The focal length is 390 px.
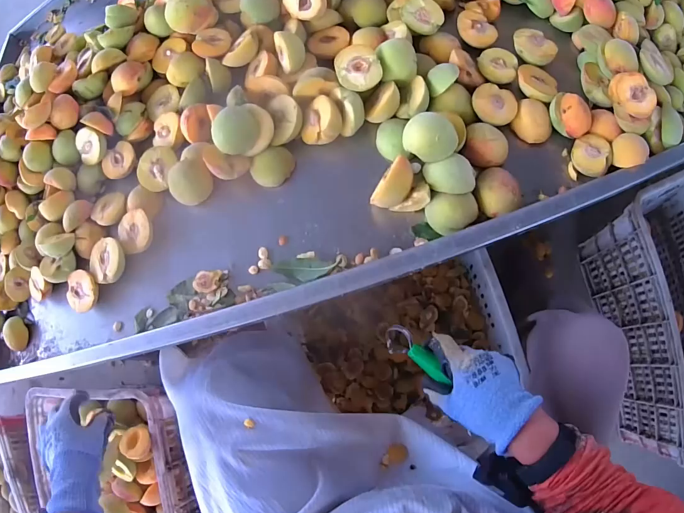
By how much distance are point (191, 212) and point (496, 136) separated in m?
0.419

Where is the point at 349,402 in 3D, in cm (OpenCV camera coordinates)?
(1.9, 25.1, 63.4)

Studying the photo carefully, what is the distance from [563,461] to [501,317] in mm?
284

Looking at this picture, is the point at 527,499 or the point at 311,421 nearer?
the point at 527,499

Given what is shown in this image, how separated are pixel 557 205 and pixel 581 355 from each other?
0.177m

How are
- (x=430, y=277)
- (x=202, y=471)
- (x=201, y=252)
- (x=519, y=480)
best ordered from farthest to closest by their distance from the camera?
(x=430, y=277) > (x=201, y=252) > (x=202, y=471) > (x=519, y=480)

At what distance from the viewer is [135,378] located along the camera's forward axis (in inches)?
34.57

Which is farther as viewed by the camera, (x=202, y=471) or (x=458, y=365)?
(x=202, y=471)

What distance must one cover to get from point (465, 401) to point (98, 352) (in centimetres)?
45.2

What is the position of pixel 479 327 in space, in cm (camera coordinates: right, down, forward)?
(24.4, 12.2, 63.8)

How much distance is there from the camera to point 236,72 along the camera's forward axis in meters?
0.528

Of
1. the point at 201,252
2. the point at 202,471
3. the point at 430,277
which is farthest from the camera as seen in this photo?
the point at 430,277

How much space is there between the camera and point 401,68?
1.457ft

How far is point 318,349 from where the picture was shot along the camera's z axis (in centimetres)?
68.7

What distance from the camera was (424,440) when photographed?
17.35 inches

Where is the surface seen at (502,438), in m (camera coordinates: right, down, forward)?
(0.149, 0.157, 0.294)

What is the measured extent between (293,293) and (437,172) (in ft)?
0.679

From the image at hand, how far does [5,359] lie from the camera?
0.500m

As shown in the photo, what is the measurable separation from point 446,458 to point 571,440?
0.178 metres

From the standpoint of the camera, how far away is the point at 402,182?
41.1 cm

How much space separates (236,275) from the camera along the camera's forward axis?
46.7 centimetres

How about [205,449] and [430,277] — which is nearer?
[205,449]

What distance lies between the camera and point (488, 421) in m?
0.311
